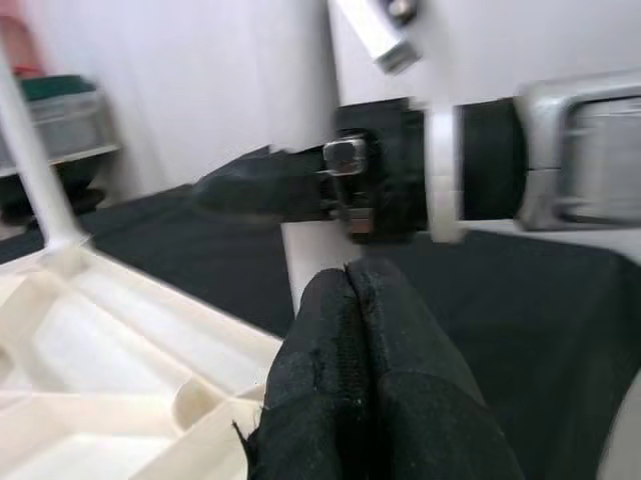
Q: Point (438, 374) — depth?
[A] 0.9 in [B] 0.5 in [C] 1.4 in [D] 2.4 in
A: D
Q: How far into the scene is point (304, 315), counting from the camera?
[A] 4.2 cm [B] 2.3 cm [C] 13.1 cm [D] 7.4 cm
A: D
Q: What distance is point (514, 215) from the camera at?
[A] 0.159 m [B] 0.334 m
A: A
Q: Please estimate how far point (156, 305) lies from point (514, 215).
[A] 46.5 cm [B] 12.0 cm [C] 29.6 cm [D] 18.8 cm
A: C
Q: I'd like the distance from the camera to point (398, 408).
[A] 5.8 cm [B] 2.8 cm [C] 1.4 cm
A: A
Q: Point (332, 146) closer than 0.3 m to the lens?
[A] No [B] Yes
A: B
